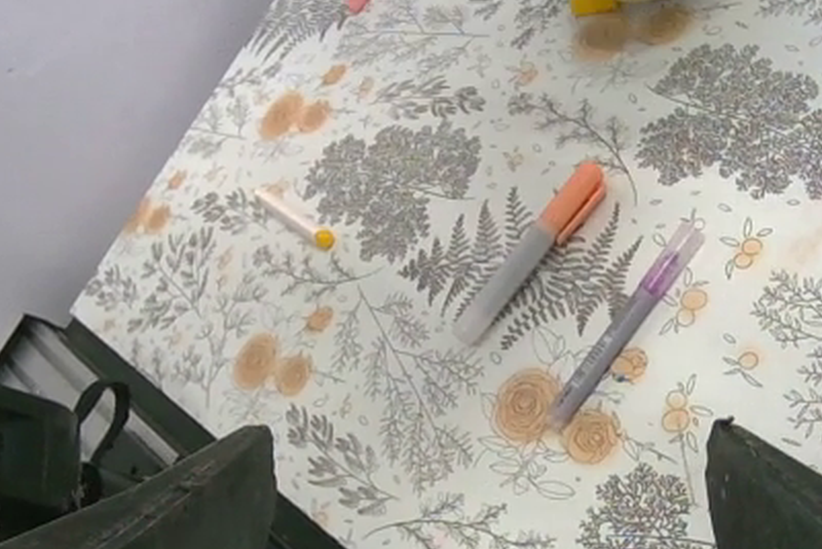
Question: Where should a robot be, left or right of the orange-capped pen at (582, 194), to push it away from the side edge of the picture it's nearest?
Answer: Right

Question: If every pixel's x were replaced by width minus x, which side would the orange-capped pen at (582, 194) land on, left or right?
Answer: Left

